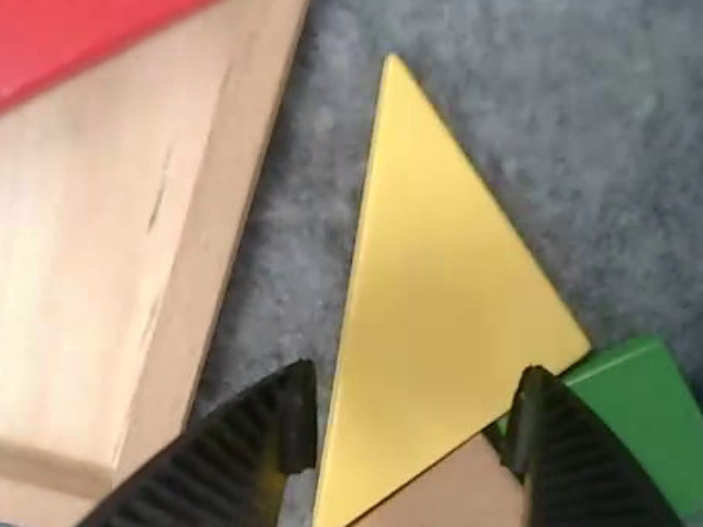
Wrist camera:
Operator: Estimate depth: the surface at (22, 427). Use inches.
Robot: Approximately 5.6 in.
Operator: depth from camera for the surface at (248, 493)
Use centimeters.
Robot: I'd say 9.2 cm.
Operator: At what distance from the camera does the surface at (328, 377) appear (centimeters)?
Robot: Depth: 14.4 cm.
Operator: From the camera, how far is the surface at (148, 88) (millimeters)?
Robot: Around 129 mm.
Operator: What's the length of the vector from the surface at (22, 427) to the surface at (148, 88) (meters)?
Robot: Estimated: 0.073 m.
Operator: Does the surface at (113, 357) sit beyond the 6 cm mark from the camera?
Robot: Yes.
